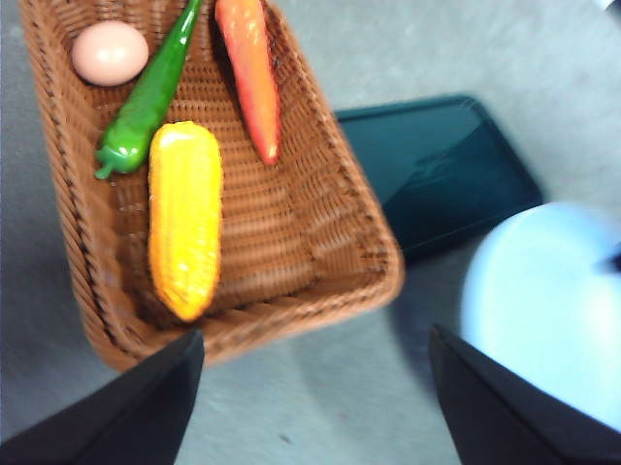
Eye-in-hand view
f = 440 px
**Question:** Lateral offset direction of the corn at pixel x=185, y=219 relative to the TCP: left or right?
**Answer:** Left.

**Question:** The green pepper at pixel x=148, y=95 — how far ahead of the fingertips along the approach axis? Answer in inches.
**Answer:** About 9.3 in.

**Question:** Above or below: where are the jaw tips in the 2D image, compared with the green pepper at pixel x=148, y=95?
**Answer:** Below.

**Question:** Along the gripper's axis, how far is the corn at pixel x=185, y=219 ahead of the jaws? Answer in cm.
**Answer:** About 15.5 cm.

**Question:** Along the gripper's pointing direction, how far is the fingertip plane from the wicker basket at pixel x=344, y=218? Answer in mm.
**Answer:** About 208 mm.

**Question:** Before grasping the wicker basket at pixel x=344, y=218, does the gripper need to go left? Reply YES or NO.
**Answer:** NO.

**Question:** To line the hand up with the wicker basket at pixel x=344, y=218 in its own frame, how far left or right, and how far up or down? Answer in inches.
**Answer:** Right 0.8 in; down 1.3 in.

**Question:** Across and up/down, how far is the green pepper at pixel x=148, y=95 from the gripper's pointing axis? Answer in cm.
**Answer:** Left 12.6 cm; up 5.2 cm.

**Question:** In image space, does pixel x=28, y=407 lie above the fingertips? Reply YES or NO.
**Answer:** NO.

